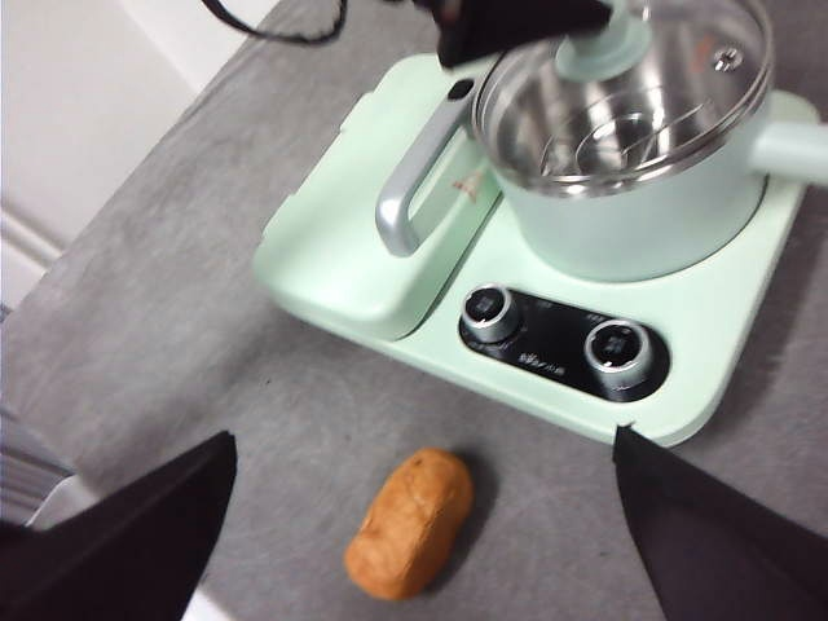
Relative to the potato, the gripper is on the right.
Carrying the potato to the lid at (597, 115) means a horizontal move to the right in the frame.
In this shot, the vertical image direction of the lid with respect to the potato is up.
